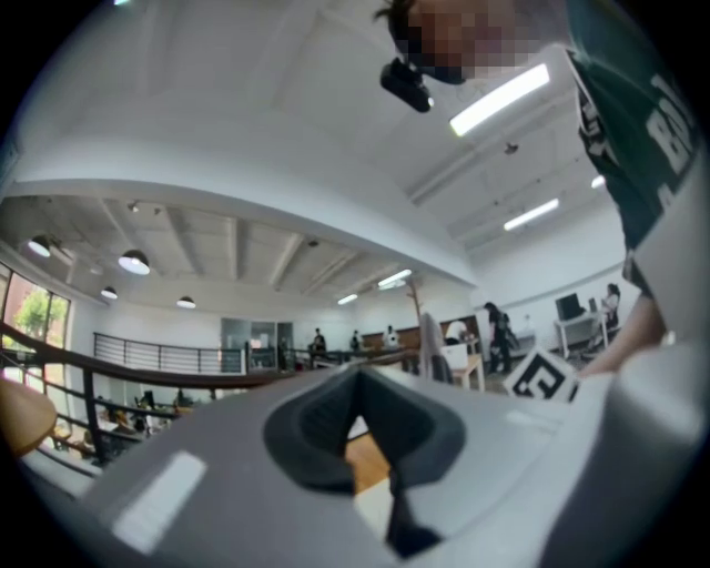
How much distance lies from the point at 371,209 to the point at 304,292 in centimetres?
509.1

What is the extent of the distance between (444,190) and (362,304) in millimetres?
5368

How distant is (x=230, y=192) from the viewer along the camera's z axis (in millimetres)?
928

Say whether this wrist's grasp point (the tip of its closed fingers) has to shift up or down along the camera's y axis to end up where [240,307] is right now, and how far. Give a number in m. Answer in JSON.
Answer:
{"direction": "down", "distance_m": 0.834}

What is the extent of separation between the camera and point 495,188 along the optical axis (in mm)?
2519

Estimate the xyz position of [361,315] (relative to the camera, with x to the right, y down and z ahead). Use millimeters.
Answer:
(186, 1359, 7027)

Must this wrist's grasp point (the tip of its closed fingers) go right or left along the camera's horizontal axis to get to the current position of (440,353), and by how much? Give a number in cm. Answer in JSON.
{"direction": "right", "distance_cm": 66.7}

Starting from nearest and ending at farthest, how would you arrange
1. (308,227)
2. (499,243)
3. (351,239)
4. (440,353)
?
(440,353), (308,227), (351,239), (499,243)

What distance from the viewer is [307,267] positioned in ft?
17.018

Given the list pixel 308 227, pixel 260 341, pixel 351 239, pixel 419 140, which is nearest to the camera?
pixel 308 227

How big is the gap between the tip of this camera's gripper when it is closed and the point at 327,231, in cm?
147.3

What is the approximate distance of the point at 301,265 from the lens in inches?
196.01

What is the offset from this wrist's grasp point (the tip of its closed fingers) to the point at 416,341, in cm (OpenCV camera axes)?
(193.3, 181.2, 498.6)

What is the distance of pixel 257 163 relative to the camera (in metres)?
1.125

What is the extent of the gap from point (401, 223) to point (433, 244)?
874mm

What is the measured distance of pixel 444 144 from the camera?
76.21 inches

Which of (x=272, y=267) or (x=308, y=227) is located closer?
(x=308, y=227)

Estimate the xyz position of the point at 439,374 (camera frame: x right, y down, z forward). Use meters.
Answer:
(0.658, 0.720, 1.151)

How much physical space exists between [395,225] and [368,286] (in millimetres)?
3900

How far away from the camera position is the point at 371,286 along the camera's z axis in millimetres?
5789

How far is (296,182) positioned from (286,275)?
4.609 m

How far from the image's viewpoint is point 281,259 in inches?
185.68

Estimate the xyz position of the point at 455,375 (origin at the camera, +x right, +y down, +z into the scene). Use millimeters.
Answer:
(951, 887, 1357)

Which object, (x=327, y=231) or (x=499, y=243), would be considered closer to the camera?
(x=327, y=231)

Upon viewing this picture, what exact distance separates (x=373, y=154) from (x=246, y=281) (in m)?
5.970

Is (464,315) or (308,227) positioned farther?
(464,315)

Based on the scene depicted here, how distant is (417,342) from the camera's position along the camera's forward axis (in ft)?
16.563
